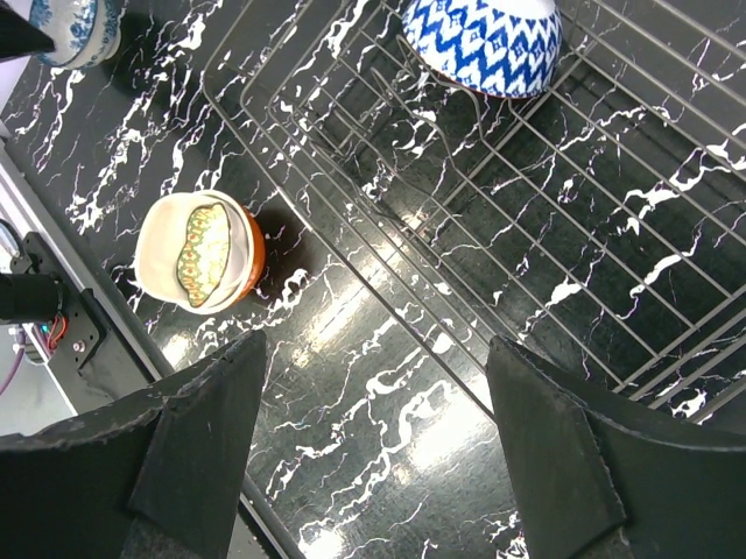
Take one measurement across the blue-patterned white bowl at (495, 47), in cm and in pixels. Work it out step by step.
Actual size ≈ 9.8 cm
Edge pixels: (414, 48), (560, 48)
Size in pixels = 560 − 414 = 146 px
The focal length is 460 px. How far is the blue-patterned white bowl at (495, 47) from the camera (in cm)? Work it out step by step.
Distance = focal length × actual size / size in pixels = 460 × 9.8 / 146 = 30.9 cm
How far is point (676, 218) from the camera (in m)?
0.330
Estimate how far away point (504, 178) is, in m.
0.379
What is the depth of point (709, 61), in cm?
32.4
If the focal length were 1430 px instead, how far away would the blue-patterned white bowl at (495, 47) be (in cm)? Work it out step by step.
Distance = focal length × actual size / size in pixels = 1430 × 9.8 / 146 = 96.0 cm
